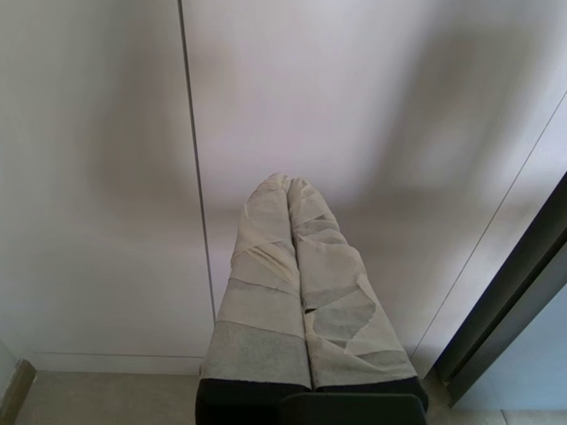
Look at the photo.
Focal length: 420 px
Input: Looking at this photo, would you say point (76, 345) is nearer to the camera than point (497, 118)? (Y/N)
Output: N.
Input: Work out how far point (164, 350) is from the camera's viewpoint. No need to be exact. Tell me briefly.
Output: Estimated at 93cm.
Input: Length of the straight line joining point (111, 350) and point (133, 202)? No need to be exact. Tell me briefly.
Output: Close to 49cm.
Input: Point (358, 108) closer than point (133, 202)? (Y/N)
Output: Y.
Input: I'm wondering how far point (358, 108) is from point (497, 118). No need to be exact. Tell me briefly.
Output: 18cm or so.
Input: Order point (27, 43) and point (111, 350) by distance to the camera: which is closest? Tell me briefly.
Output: Point (27, 43), by the look of it.
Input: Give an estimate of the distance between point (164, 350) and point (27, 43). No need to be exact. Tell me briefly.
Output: Just about 71cm.
